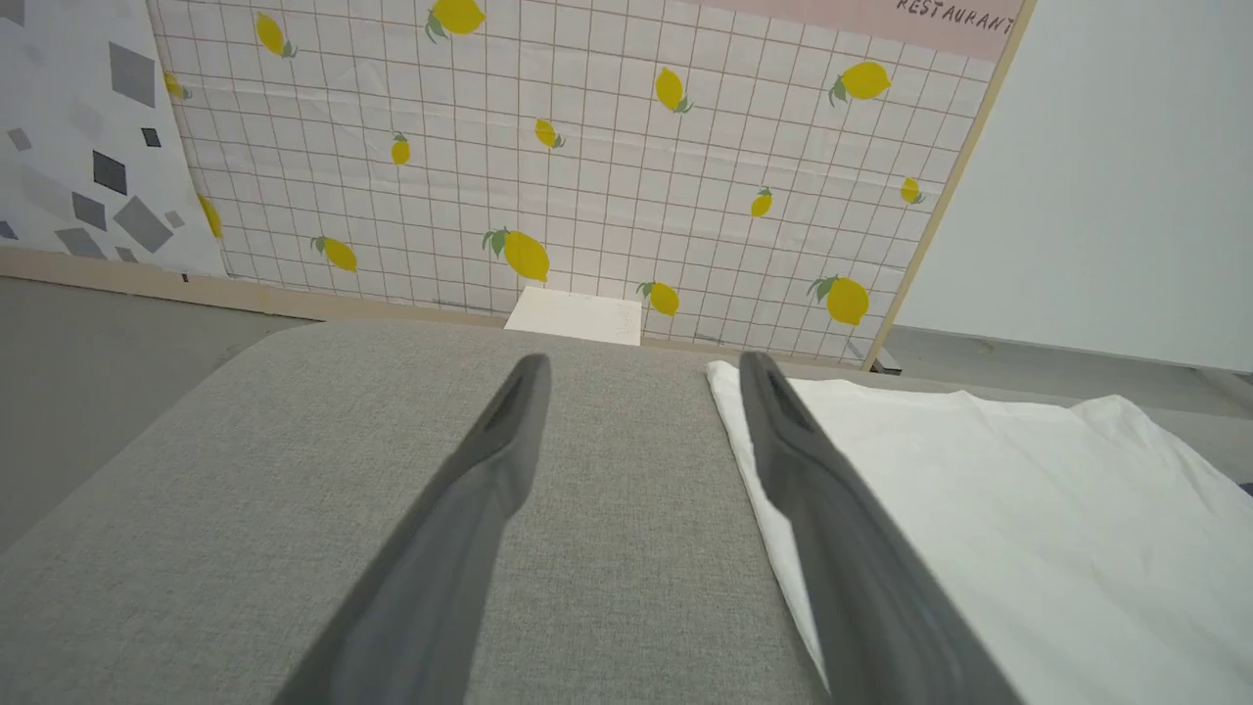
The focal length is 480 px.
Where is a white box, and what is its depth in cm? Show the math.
Pixel: (579, 315)
Edges: (515, 306), (641, 323)
Span in the image = sqrt((641 - 515)^2 + (323 - 306)^2) = 127 px
Physical span: about 22.5 cm
Depth = focal length * physical span / span in the image = 480 * 22.5 / 127 = 85.0 cm
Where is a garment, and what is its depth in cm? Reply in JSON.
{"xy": [980, 491], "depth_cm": 28.1}
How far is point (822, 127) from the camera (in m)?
0.737
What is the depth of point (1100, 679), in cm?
19.1
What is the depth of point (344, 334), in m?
0.377
